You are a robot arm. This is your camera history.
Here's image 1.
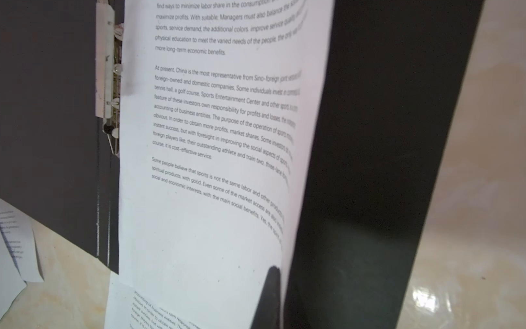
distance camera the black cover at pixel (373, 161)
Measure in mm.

108

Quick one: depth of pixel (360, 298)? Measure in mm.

121

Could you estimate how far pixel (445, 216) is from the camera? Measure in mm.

98

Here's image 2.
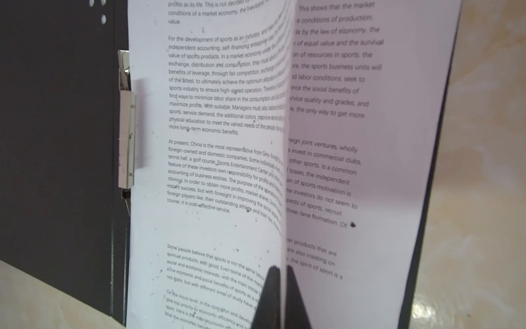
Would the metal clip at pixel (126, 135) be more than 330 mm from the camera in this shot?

no

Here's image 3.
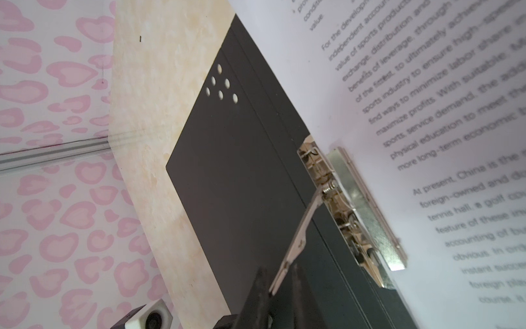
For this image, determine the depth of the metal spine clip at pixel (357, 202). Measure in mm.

125

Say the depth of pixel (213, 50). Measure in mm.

194

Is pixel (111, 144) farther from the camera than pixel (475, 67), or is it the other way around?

pixel (111, 144)

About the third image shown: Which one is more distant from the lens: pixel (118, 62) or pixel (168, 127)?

pixel (118, 62)

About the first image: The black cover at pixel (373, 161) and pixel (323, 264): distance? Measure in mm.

63

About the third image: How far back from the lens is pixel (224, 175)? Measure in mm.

233

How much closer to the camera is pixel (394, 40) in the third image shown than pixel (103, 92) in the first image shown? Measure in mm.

62

